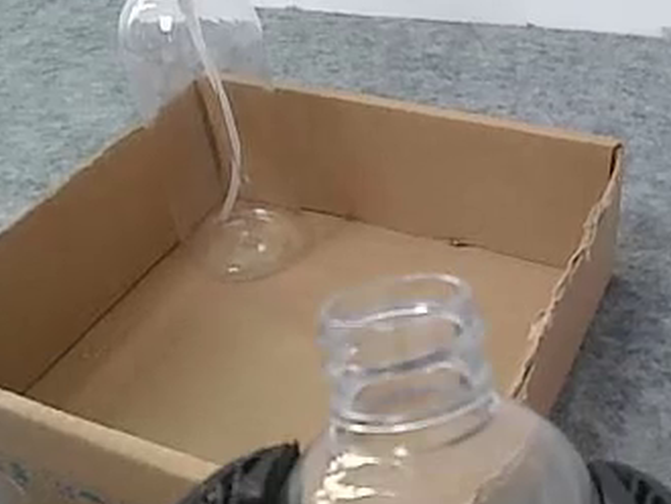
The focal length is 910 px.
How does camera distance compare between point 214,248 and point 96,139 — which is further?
point 96,139

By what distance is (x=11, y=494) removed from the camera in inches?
9.48

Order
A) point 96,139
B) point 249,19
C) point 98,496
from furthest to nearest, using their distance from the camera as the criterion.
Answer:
1. point 96,139
2. point 249,19
3. point 98,496

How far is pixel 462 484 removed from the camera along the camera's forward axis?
0.318ft

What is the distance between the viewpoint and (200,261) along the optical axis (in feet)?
1.103

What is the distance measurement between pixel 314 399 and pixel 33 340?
0.086m

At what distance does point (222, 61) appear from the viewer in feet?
0.955

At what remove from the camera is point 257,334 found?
0.304 metres

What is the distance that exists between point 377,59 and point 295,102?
14.0cm

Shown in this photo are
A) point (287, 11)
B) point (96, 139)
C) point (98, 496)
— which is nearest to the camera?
point (98, 496)

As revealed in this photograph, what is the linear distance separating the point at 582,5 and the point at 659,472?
27.6 centimetres

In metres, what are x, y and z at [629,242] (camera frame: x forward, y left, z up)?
(0.319, -0.105, 0.004)

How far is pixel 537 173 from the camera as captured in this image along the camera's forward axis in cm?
29.0

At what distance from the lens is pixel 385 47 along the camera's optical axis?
459 mm

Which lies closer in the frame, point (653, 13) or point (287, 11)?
point (653, 13)

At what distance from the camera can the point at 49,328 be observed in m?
0.299

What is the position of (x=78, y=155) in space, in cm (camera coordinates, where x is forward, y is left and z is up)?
(40.9, 10.6, 4.0)

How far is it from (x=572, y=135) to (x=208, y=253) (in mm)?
137

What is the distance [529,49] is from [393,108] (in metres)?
0.165

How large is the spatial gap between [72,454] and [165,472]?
29mm

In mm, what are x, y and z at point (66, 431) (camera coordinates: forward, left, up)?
(205, 56, -38)

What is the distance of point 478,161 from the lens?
0.299m

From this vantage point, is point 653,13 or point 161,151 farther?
point 653,13
